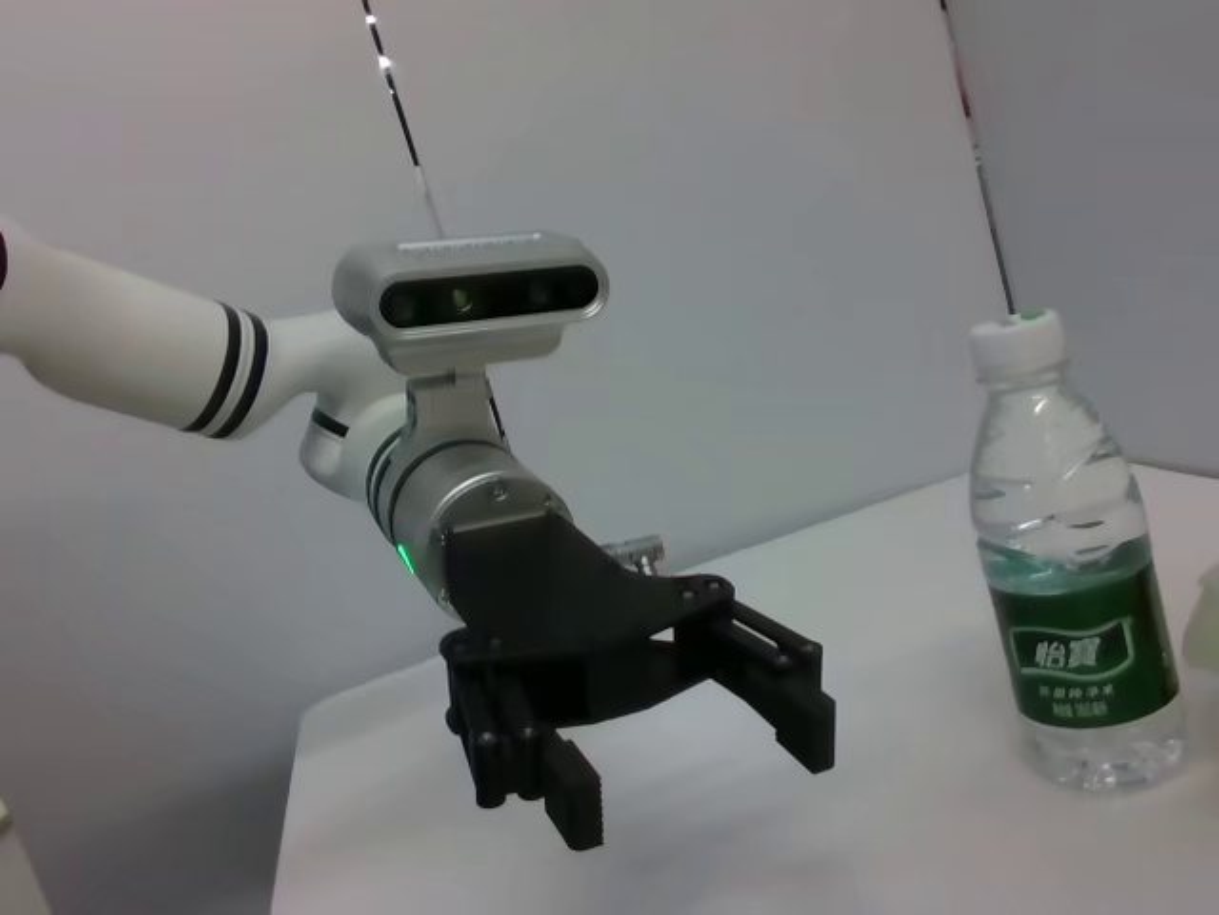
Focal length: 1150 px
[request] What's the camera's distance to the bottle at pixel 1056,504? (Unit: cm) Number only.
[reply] 42.0
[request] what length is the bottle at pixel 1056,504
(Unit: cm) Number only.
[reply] 18.0
